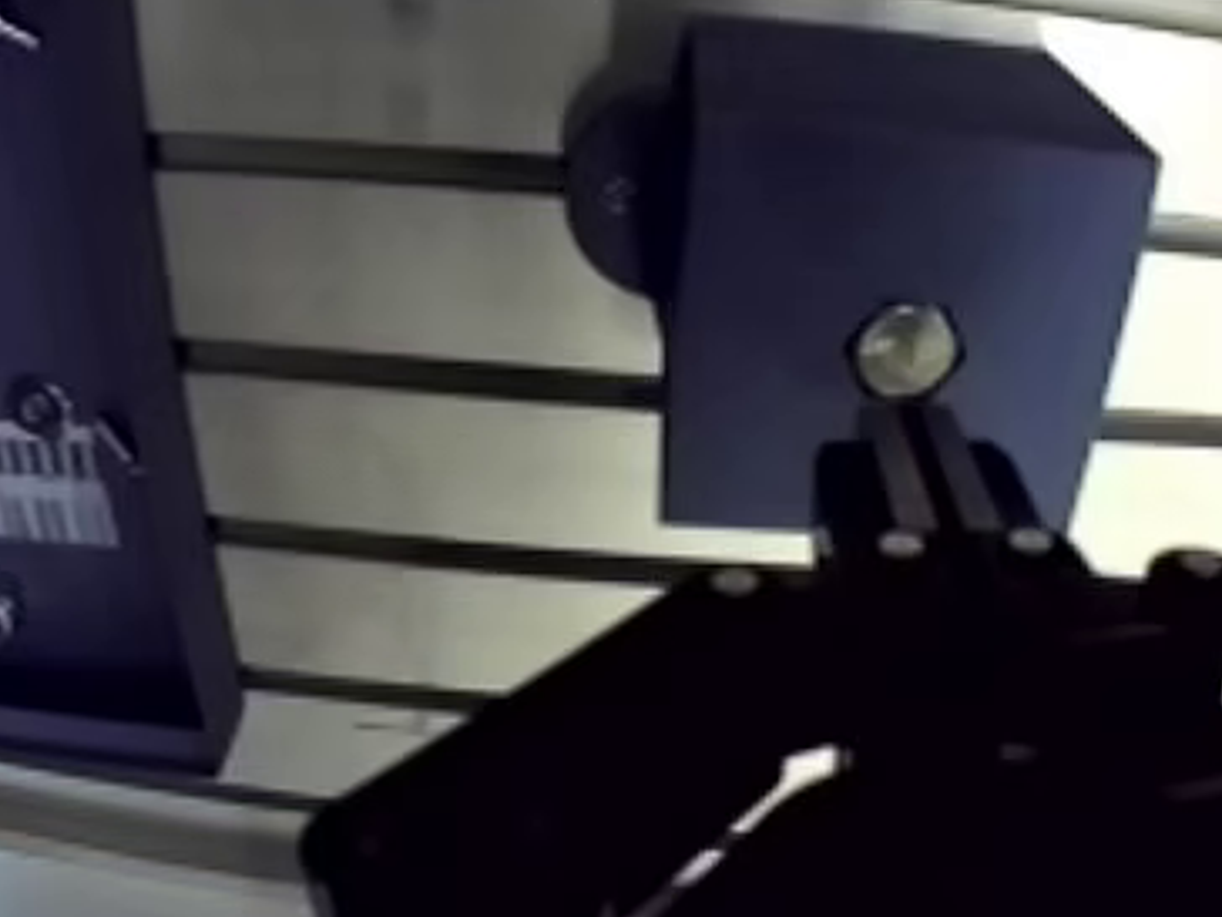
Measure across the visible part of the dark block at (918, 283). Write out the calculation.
Physical span ≈ 7.5 cm
Endpoints: (678, 269), (1131, 296)
Span in pixels = √((1131 − 678)² + (296 − 269)²) = 454 px
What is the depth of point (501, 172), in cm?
27.3
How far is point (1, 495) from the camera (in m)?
0.30
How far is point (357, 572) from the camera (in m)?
0.31
